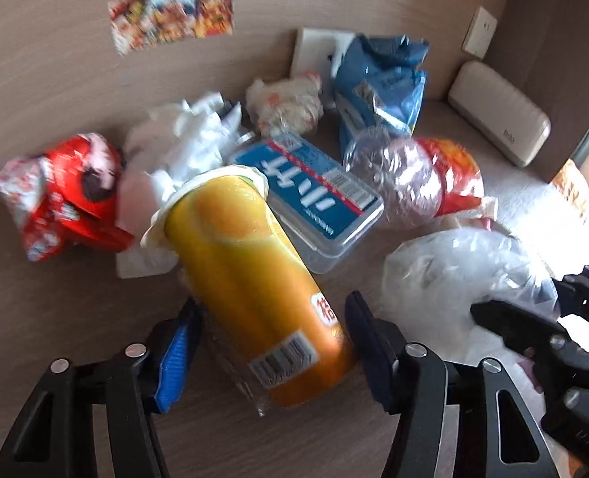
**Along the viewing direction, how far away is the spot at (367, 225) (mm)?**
around 147mm

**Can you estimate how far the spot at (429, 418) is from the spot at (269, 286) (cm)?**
around 6.4cm

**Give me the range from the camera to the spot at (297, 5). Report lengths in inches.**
around 6.2in

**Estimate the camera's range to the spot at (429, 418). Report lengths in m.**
around 0.051m

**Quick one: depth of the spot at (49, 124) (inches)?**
around 4.9in

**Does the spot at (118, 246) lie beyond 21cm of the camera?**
no

